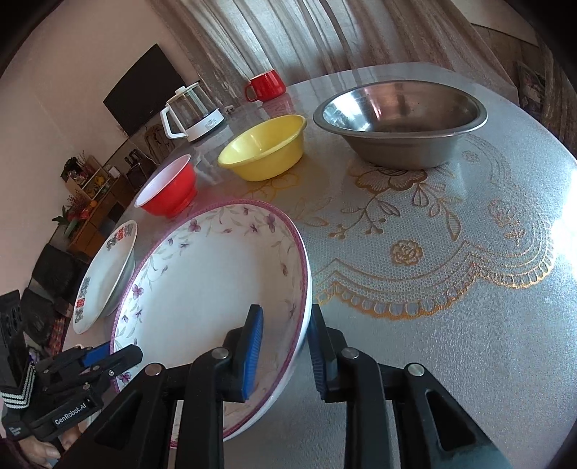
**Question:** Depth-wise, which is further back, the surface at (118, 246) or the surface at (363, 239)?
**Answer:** The surface at (118, 246).

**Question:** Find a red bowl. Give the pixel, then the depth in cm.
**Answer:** (169, 191), 26.1 centimeters

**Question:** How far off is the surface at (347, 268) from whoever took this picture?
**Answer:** 14.2 centimeters.

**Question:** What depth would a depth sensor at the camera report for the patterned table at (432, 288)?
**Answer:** 10.8 centimeters.

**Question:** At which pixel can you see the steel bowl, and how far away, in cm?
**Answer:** (400, 123), 19.3 centimeters

